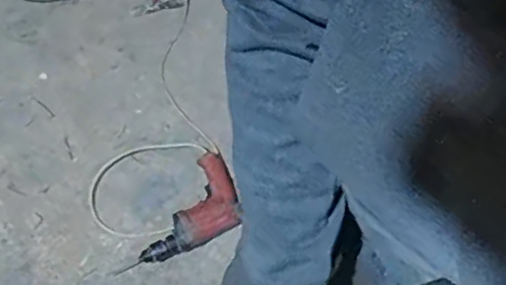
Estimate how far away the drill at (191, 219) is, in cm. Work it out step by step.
Edges: (207, 151), (117, 273)
Real span ~ 36.0 cm
Span in the image = sqrt((207 - 117)**2 + (273 - 151)**2) = 152 px
Focal length ~ 580 px
Depth = focal length * real span / span in the image = 580 * 36.0 / 152 = 137.4 cm
